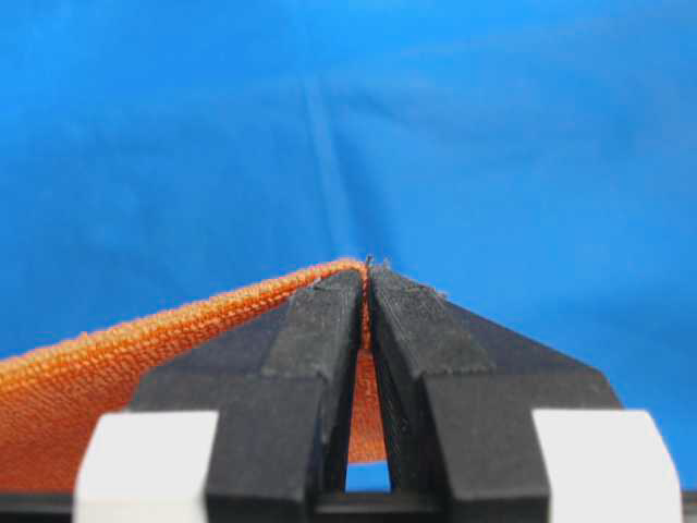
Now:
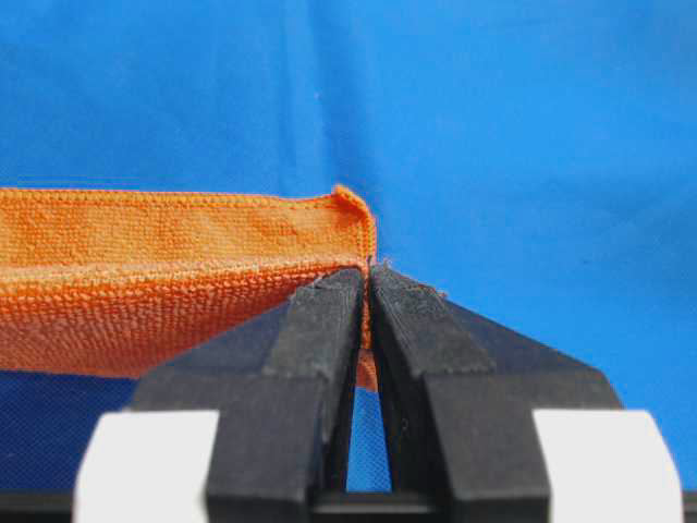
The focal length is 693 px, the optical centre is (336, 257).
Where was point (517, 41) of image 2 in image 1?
[517, 168]
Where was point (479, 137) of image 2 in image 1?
[494, 265]
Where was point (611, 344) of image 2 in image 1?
hidden
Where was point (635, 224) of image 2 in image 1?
[638, 324]
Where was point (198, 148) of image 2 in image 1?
hidden
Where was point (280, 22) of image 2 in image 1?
[314, 187]
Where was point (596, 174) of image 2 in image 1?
[599, 283]
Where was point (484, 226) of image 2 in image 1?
hidden
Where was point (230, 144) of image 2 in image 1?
hidden
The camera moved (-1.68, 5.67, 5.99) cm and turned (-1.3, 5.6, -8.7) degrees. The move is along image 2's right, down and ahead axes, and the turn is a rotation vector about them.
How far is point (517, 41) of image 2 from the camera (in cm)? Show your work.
Same point in image 1: (517, 168)
Lens distortion: small
Corrected for the turn = (517, 168) rotated by (1.3, -5.6, 8.7) degrees = (459, 177)
Shift in y = 177 - 41 = 136 px
Pixels from centre = 177 - 257 = -80 px
Depth = (focal length * move down - pixels from centre * move ahead) / shift = (693 * 5.67 - (-80) * 5.99) / 136 = (3929.31 - (-479.2)) / 136 = 4408.51 / 136 = 32.4 cm
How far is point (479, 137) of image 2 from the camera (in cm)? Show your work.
Same point in image 1: (494, 265)
Lens distortion: small
Corrected for the turn = (494, 265) rotated by (1.3, -5.6, 8.7) degrees = (423, 268)
Shift in y = 268 - 137 = 131 px
Pixels from centre = 268 - 257 = 11 px
Depth = (focal length * move down - pixels from centre * move ahead) / shift = (693 * 5.67 - 11 * 5.99) / 131 = (3929.31 - 65.89) / 131 = 3863.42 / 131 = 29.5 cm
